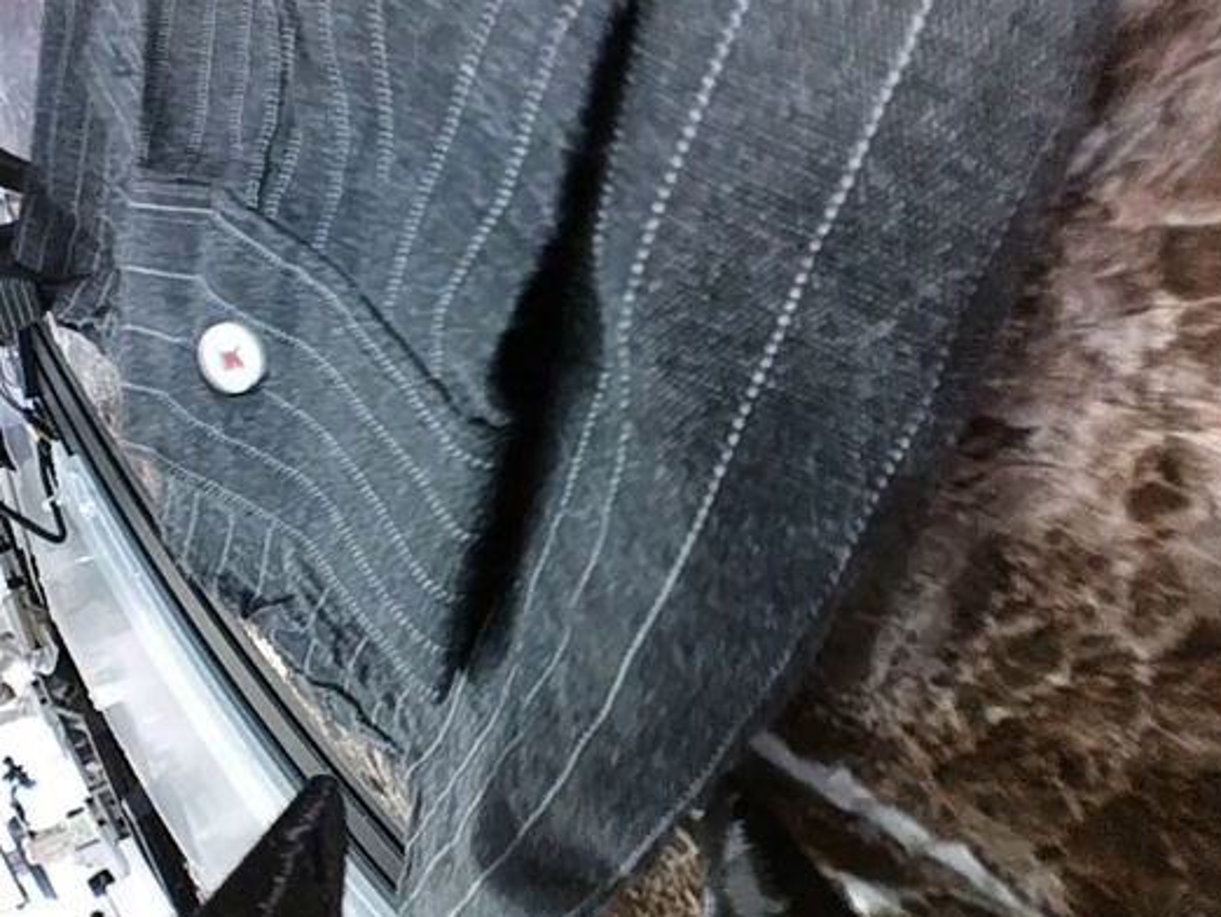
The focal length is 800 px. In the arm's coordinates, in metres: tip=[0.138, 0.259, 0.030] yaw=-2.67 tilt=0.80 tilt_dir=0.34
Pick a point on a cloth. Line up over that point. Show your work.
Cloth: pixel (581, 125)
Going straight down, the gripper lands at: (524, 812)
Error right in the image ~ 0.003 m
Error up in the image ~ 0.080 m
Image right, in the arm's axes = (cos(yaw), sin(yaw)) = (cos(-2.67), sin(-2.67)) = (-0.891, -0.454)
Image up, in the arm's axes = (-sin(yaw), cos(yaw)) = (0.454, -0.891)
Move = error right * image right + error up * image up = 0.003 * (-0.891, -0.454) + 0.080 * (0.454, -0.891) = (0.034, -0.073) m
Goal = tip + move = (0.138, 0.259) + (0.034, -0.073) = (0.172, 0.186) m
Length of the move = sqrt(0.034**2 + (-0.073)**2) = 0.081 m
Lined up already (within 0.02 m)? 0.081 >= 0.02, so no
